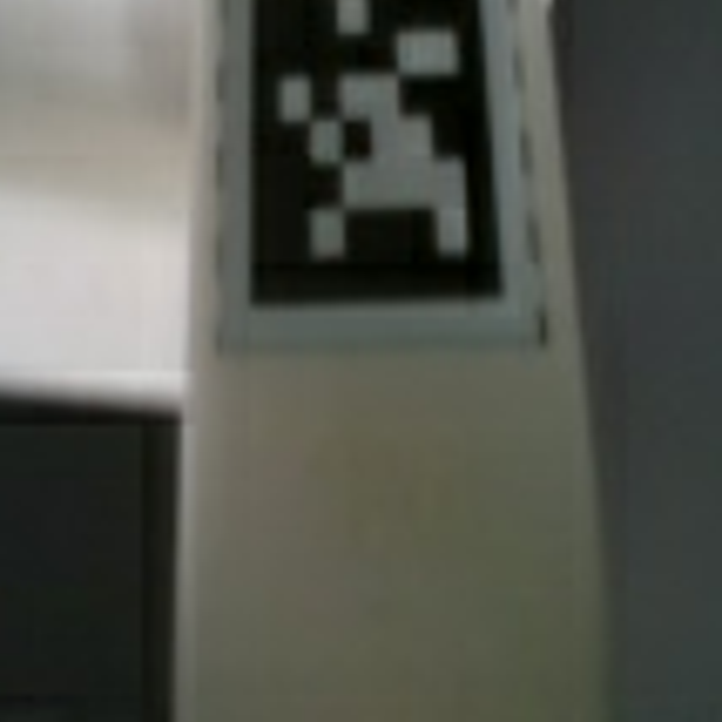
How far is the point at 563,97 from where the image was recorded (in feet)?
0.826

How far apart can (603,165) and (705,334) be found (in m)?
0.048

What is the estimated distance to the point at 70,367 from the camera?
0.226 meters

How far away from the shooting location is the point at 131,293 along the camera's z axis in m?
0.219

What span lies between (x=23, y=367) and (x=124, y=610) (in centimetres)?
9.0

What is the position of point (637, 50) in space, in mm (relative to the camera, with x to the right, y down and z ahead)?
(64, -41, 249)

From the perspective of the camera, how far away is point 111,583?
0.988ft

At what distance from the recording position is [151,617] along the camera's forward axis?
30.9cm

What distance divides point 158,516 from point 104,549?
0.66 inches

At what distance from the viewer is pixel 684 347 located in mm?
289

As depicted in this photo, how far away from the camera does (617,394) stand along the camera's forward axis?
29.3 centimetres

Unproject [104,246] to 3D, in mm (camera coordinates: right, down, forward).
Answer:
(-52, -13, 214)

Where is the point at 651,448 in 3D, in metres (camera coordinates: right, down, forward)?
(0.081, 0.014, 0.303)

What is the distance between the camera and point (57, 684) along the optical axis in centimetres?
31.6

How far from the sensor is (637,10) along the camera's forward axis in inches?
9.61

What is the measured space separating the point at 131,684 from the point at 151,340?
0.371 ft
